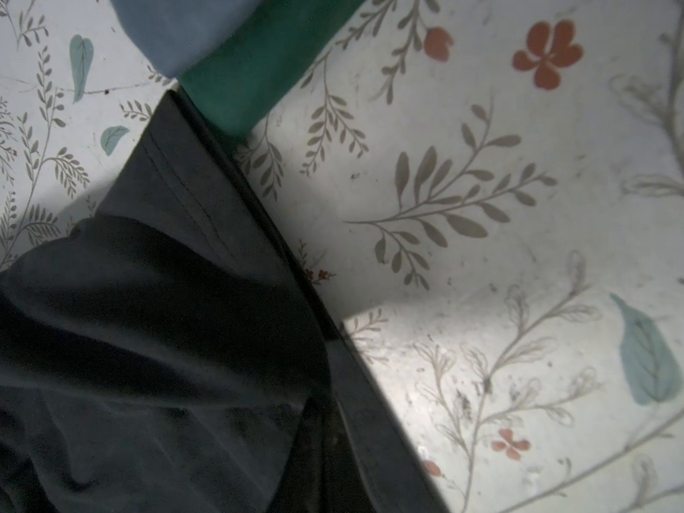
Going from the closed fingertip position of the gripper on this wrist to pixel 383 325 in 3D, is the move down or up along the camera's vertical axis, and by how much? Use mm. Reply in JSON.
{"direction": "up", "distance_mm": 22}

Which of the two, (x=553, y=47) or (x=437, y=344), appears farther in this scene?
(x=437, y=344)

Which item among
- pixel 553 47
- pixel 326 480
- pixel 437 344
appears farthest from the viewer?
pixel 437 344

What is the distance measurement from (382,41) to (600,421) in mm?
141

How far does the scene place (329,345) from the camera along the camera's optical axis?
0.128 m

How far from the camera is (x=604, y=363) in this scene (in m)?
0.100

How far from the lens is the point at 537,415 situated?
0.359ft

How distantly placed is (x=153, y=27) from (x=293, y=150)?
6.0 centimetres

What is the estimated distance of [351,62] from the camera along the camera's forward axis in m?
0.103

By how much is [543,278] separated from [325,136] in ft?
0.293

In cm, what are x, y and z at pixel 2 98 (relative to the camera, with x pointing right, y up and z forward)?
(-21.4, 9.4, 16.5)

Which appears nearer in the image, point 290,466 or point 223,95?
point 290,466

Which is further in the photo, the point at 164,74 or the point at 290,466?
the point at 164,74

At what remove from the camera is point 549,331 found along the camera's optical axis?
0.102 m

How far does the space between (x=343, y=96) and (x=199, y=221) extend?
7.9 cm

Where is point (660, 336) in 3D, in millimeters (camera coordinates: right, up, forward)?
(96, -22, 94)

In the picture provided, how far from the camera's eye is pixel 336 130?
0.109m

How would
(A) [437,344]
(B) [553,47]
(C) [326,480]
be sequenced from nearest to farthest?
(C) [326,480] → (B) [553,47] → (A) [437,344]

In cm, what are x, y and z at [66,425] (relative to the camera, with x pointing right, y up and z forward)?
(-18.3, -10.5, 18.1)

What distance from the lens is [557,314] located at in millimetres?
101

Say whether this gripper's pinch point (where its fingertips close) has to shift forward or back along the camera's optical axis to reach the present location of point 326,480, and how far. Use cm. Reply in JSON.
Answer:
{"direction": "back", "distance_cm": 3.2}

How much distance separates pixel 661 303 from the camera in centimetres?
9.2

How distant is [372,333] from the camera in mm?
122

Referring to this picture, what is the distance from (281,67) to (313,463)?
0.364ft

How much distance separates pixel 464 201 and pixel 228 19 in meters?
0.094

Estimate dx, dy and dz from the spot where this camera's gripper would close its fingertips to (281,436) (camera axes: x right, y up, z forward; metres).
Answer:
(-0.023, -0.036, 0.049)

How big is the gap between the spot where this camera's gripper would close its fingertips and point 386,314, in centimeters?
4.3
